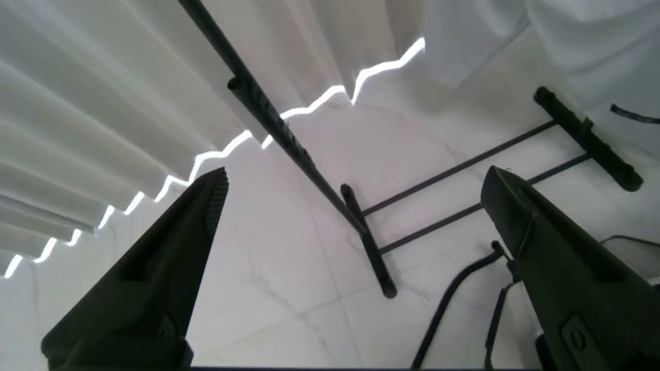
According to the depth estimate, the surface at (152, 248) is fifteen centimetres from the camera.
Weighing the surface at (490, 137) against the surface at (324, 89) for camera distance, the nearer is the surface at (490, 137).
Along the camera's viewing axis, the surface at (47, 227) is one hundred forty-five centimetres out.
